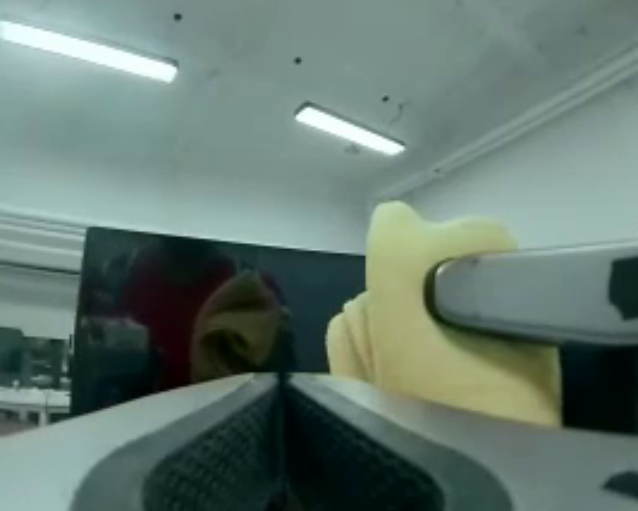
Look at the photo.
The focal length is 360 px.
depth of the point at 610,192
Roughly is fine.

Estimated at 268 centimeters.

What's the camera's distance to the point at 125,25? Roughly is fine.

The camera is 214 centimeters from the point at 125,25.

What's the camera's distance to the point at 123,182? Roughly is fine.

The camera is 312 centimeters from the point at 123,182.

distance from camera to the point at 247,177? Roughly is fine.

Its depth is about 392 centimeters.

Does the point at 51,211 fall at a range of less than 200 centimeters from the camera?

nope

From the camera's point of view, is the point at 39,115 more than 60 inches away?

yep

